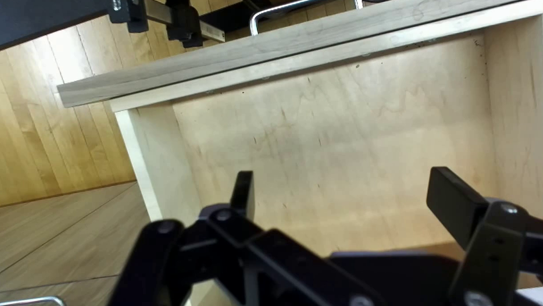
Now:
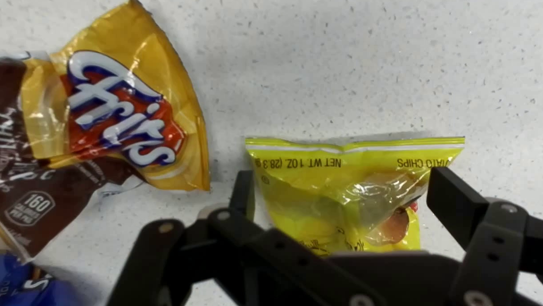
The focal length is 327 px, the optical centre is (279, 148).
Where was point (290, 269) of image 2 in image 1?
on the gripper
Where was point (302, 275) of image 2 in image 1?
on the gripper
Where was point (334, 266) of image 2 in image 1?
on the gripper
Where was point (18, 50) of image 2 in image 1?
out of view
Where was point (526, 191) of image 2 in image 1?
out of view
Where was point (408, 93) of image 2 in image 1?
out of view
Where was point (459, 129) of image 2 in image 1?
out of view
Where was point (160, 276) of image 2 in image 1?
on the gripper
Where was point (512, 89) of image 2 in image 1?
out of view
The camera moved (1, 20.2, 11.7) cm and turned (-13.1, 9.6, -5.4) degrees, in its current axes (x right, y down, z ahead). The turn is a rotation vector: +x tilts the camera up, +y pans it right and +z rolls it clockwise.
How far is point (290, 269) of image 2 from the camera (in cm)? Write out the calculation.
In image 1: it moves with the camera, so can't triangulate
Depth ≈ 8.3 cm
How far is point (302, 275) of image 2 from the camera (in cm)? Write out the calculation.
In image 1: it moves with the camera, so can't triangulate
Depth ≈ 8.1 cm
